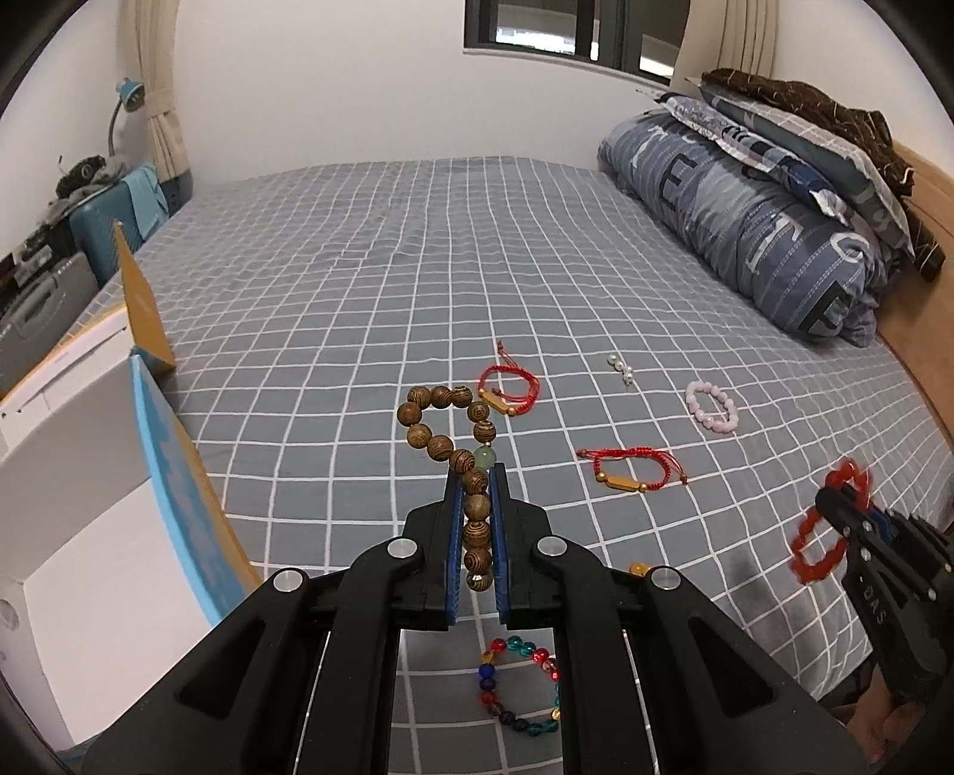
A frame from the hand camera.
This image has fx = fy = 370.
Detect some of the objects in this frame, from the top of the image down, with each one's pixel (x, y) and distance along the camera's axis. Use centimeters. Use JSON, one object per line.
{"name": "red string bracelet", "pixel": [511, 405], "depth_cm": 33.7}
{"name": "red string bracelet", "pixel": [667, 461], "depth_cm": 29.4}

